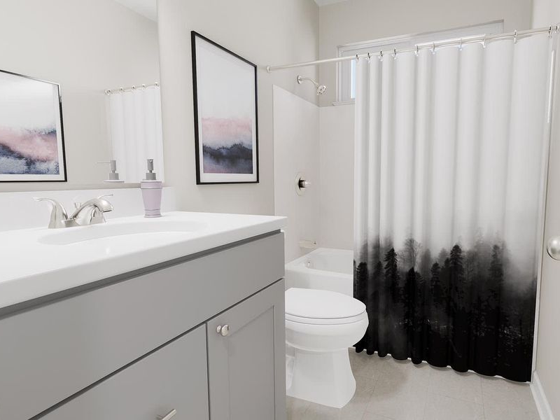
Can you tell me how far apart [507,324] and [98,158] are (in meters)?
1.98

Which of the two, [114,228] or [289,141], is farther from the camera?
[289,141]

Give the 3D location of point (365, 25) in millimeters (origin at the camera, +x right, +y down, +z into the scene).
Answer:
(662, -1421, 2595)

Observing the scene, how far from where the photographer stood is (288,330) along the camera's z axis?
5.25 ft

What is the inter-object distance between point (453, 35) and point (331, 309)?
2.13m

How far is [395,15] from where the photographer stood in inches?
97.7

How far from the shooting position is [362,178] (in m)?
1.98

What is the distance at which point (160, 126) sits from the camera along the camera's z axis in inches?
57.6

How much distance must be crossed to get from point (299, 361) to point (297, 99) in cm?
169

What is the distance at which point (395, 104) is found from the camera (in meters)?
1.88

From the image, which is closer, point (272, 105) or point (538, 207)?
point (538, 207)

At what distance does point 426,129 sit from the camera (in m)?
1.81

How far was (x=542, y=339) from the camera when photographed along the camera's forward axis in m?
1.53

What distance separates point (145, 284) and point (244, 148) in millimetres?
1287

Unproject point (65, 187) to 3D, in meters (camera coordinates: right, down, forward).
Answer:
(-0.64, -0.07, 1.14)

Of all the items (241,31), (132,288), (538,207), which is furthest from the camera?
(241,31)

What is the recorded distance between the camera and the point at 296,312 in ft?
5.21

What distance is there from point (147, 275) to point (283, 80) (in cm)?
185

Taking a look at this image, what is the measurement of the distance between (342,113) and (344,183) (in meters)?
0.56

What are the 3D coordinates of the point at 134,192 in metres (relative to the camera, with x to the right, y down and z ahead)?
(-0.53, -0.06, 1.36)

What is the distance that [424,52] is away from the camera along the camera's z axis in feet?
5.88

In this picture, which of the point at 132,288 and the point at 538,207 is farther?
the point at 538,207

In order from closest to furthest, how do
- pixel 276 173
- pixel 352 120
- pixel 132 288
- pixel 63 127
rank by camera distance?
pixel 132 288
pixel 63 127
pixel 276 173
pixel 352 120
